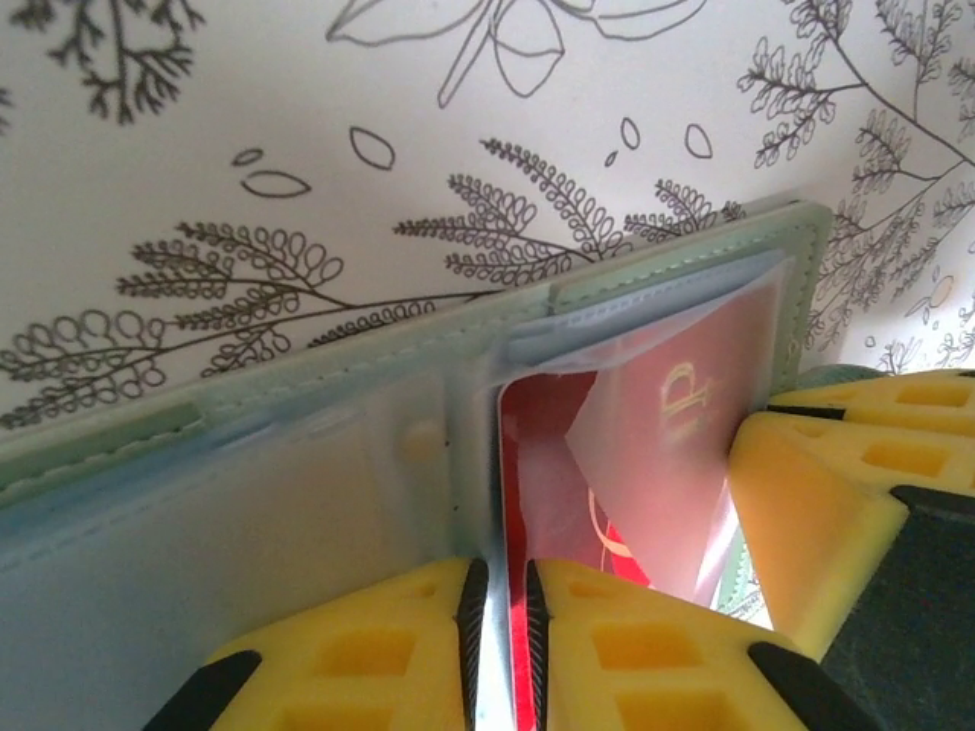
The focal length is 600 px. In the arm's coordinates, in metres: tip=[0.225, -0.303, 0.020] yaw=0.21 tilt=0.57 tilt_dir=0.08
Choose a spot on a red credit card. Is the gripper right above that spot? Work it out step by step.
Red credit card: at (541, 457)
Going straight down, the gripper lands at: (495, 573)
Offset right in the image ≈ 0.009 m
Offset up in the image ≈ 0.019 m
Image right, in the arm's axes = (cos(yaw), sin(yaw)) = (cos(0.21), sin(0.21)) = (0.978, 0.208)
Image up, in the arm's axes = (-sin(yaw), cos(yaw)) = (-0.208, 0.978)
Move = offset right × image right + offset up × image up = 0.009 × (0.978, 0.208) + 0.019 × (-0.208, 0.978) = (0.005, 0.020) m
Target = tip + move = (0.225, -0.303) + (0.005, 0.020) = (0.230, -0.283) m
Distance to move = √(0.005² + 0.020²) = 0.021 m
Lined up (within 0.02 m)? 0.021 ≥ 0.02, so no
